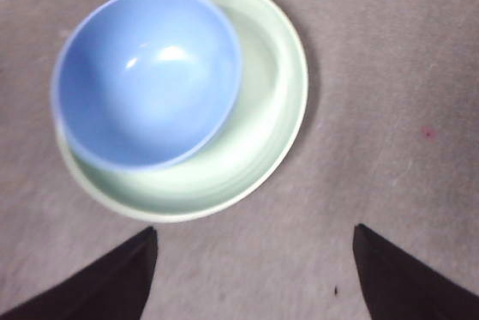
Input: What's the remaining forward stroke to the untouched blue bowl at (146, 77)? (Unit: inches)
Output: Around 9.1 inches
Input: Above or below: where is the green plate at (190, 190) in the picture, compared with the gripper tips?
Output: Above
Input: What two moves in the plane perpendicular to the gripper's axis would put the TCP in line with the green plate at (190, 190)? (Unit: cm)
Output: 5.0 centimetres to the left / 7.0 centimetres down
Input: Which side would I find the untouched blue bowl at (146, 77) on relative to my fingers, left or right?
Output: Left
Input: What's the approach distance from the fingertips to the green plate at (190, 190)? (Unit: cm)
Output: Around 16.5 centimetres
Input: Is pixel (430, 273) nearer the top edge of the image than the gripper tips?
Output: No
